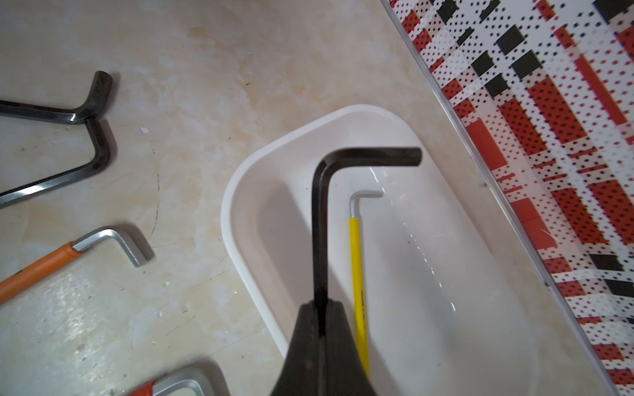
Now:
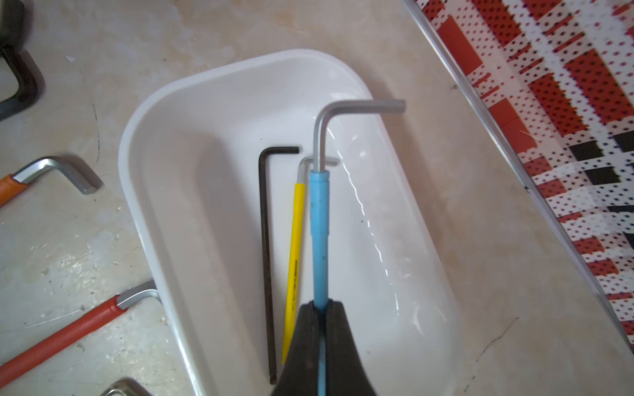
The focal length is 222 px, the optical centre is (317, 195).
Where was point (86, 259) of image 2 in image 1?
[125, 336]
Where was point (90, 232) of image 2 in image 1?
[135, 306]
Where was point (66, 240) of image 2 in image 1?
[110, 314]
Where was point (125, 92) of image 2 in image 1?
[189, 165]
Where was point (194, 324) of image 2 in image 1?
out of view
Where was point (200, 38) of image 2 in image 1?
[262, 120]
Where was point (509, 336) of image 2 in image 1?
out of view
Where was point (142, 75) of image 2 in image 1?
[206, 150]
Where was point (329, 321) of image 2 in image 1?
on the gripper
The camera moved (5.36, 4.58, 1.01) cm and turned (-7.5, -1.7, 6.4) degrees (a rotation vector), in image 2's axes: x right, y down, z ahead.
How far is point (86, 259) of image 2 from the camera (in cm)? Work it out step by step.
In image 1: (125, 336)
Lens distortion: small, but non-square pixels can throw off triangulation
Estimated depth ~ 17.6 cm
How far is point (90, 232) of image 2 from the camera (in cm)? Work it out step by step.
In image 1: (135, 306)
Lens distortion: small, but non-square pixels can throw off triangulation
Estimated depth ~ 17.9 cm
